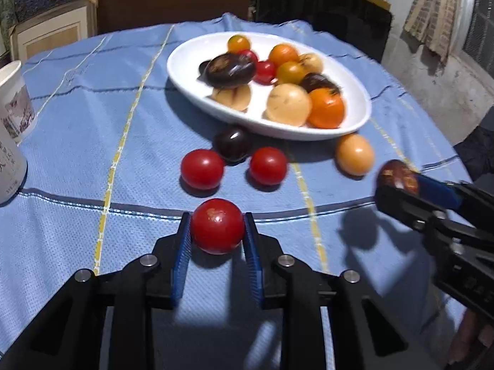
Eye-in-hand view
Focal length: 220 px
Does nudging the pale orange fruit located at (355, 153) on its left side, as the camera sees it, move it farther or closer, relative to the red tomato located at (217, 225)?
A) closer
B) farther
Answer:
B) farther
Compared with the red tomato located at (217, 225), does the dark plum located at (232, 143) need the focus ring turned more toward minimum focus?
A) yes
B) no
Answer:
B) no
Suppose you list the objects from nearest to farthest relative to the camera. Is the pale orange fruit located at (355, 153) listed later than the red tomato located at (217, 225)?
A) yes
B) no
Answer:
A) yes
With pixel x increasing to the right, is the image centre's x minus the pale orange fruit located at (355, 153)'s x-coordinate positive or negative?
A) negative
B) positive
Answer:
A) negative
